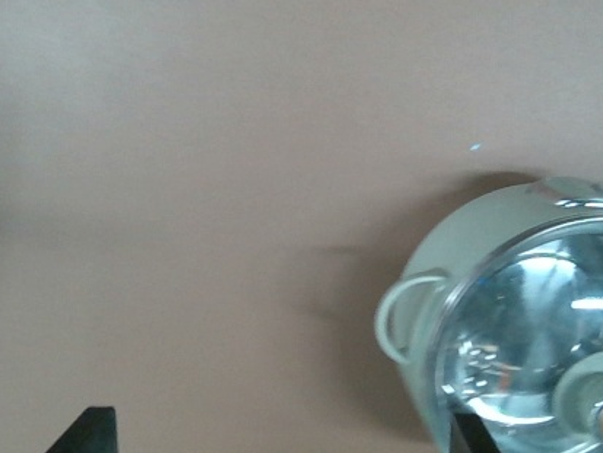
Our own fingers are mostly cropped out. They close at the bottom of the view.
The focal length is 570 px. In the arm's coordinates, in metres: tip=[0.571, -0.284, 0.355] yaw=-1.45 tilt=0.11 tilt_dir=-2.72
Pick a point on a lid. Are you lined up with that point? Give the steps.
Lid: at (564, 396)
Where the gripper would land: (295, 222)
Error right in the picture ~ 0.176 m
Error up in the picture ~ -0.090 m
Picture right, in the arm's axes = (cos(yaw), sin(yaw)) = (cos(-1.45), sin(-1.45)) = (0.121, -0.993)
Picture up, in the arm's axes = (-sin(yaw), cos(yaw)) = (0.993, 0.121)
Move = error right * picture right + error up * picture up = 0.176 * (0.121, -0.993) + (-0.090) * (0.993, 0.121) = (-0.068, -0.186) m
New position = tip + move = (0.571, -0.284) + (-0.068, -0.186) = (0.503, -0.470) m
Distance to move = sqrt((-0.068)**2 + (-0.186)**2) = 0.198 m
Lined up (within 0.02 m)? 0.198 >= 0.02, so no
